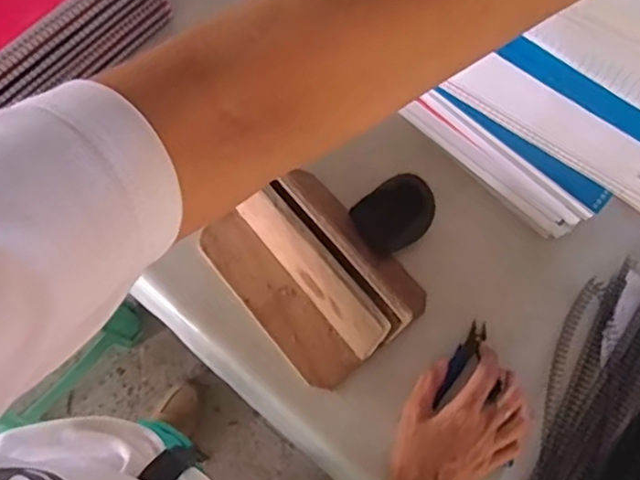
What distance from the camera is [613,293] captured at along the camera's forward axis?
1.942 feet

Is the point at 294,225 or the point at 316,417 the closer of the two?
the point at 294,225

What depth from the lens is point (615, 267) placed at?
0.601 m

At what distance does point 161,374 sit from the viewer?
4.217 feet

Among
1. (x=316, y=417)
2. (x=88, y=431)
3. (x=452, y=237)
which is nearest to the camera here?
(x=88, y=431)

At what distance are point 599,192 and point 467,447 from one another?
24.1 cm

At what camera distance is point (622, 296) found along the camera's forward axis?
59.1cm

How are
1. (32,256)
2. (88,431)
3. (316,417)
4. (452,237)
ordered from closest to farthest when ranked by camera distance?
(32,256), (88,431), (316,417), (452,237)

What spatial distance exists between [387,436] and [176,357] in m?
0.850

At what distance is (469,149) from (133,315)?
0.918 meters

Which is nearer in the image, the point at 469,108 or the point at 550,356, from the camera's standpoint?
the point at 469,108

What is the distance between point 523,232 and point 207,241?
31.5cm

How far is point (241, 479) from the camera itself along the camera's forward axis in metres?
1.239

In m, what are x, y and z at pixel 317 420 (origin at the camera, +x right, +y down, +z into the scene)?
(-0.002, 0.160, 0.549)

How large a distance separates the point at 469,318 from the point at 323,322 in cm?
14.0

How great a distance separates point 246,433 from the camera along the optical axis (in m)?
1.274

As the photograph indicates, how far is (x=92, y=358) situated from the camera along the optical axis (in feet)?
3.938

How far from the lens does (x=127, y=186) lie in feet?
0.617

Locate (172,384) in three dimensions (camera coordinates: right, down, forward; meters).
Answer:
(-0.310, 0.302, 1.277)

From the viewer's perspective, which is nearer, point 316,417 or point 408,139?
point 316,417

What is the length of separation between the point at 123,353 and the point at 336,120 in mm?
1178

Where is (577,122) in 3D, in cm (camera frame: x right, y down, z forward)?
(20.9, -9.5, 49.1)

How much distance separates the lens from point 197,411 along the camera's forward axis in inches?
49.92
